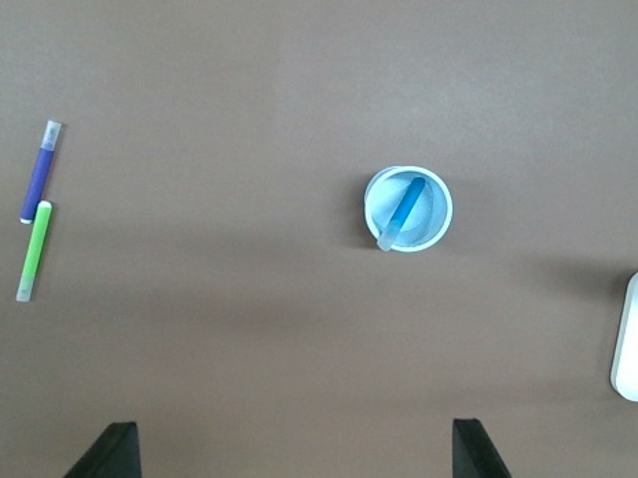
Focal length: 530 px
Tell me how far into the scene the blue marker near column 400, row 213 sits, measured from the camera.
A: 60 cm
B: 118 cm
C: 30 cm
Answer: A
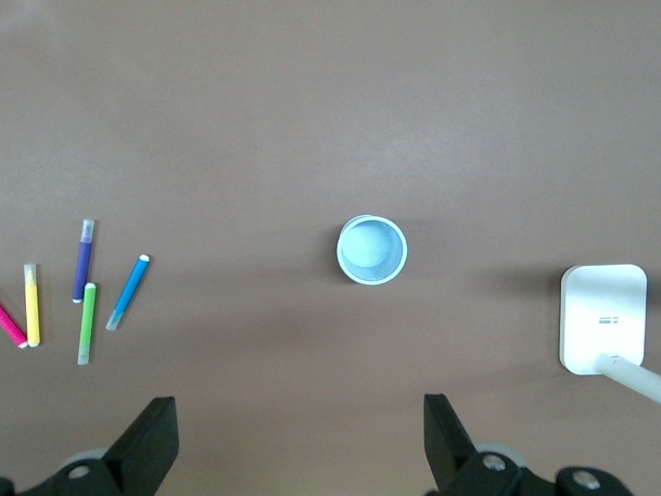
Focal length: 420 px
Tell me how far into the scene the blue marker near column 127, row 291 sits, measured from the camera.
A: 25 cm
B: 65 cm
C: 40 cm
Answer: B
